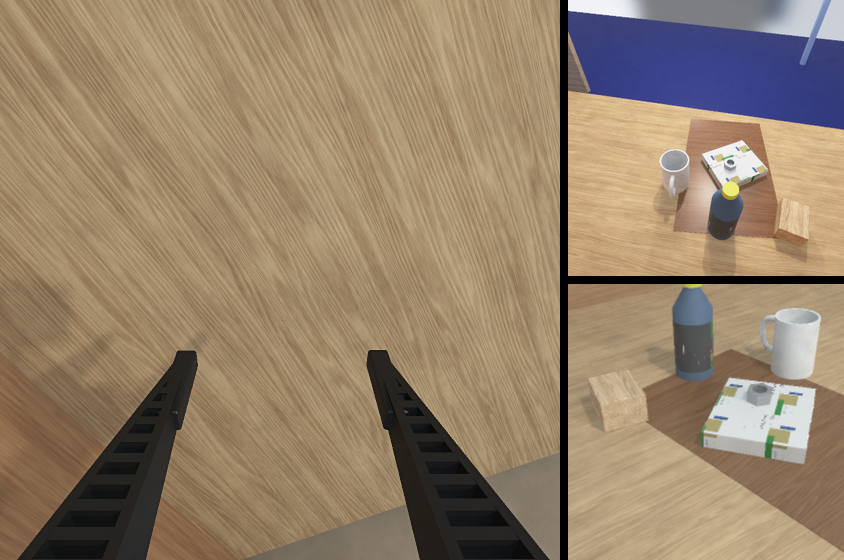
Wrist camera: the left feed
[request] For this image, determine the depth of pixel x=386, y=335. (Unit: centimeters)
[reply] about 35.2 cm
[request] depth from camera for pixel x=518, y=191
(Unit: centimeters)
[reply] about 29.3 cm
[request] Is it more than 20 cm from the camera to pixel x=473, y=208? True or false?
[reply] true
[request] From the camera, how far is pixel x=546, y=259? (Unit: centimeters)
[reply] about 32.0 cm
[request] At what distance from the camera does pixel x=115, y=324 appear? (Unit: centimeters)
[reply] about 34.2 cm
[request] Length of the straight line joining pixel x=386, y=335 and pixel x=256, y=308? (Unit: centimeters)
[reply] about 11.3 cm
